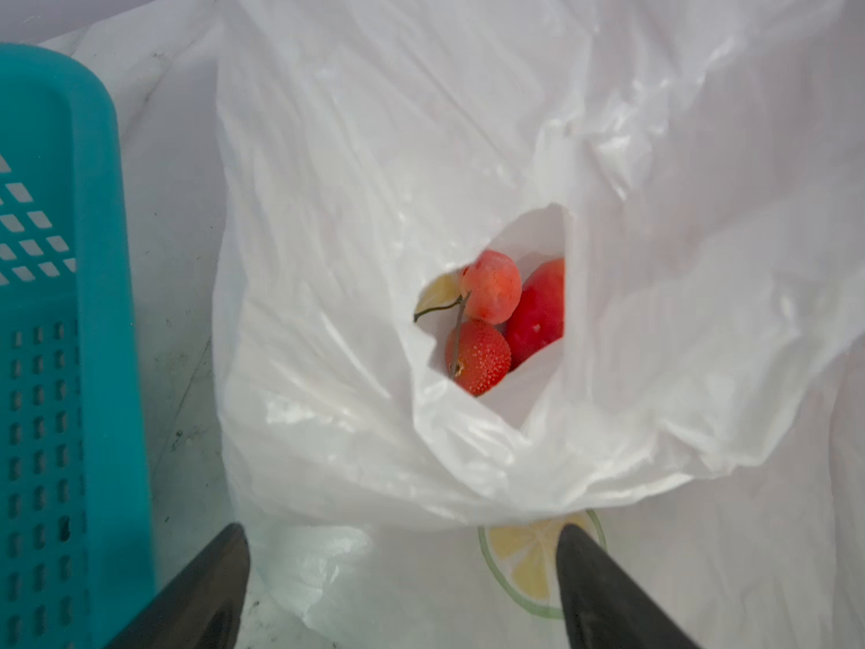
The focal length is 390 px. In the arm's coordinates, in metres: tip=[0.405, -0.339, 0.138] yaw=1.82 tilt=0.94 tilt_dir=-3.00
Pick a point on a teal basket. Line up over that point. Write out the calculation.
Teal basket: pixel (8, 563)
Spot straight below the gripper: (369, 544)
Offset right in the picture: about -0.152 m
Offset up in the picture: about -0.006 m
Picture right, in the arm's axes = (cos(yaw), sin(yaw)) = (cos(1.82), sin(1.82)) = (-0.247, 0.969)
Picture up, in the arm's axes = (-sin(yaw), cos(yaw)) = (-0.969, -0.247)
Move = offset right * picture right + offset up * picture up = -0.152 * (-0.247, 0.969) + (-0.006) * (-0.969, -0.247) = (0.043, -0.146) m
Target = tip + move = (0.405, -0.339) + (0.043, -0.146) = (0.448, -0.485) m
Length of the move = sqrt(0.043^2 + (-0.146)^2) = 0.152 m
Lined up before the move (within 0.02 m)? 0.152 >= 0.02, so no
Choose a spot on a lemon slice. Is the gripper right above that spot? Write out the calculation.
Lemon slice: pixel (519, 549)
Spot straight below the gripper: (369, 544)
Offset right in the picture: about 0.077 m
Offset up in the picture: about -0.002 m
Picture right, in the arm's axes = (cos(yaw), sin(yaw)) = (cos(1.82), sin(1.82)) = (-0.247, 0.969)
Picture up, in the arm's axes = (-sin(yaw), cos(yaw)) = (-0.969, -0.247)
Move = offset right * picture right + offset up * picture up = 0.077 * (-0.247, 0.969) + (-0.002) * (-0.969, -0.247) = (-0.017, 0.075) m
Target = tip + move = (0.405, -0.339) + (-0.017, 0.075) = (0.388, -0.264) m
Length of the move = sqrt((-0.017)^2 + 0.075^2) = 0.077 m
Lined up (within 0.02 m)? 0.077 >= 0.02, so no
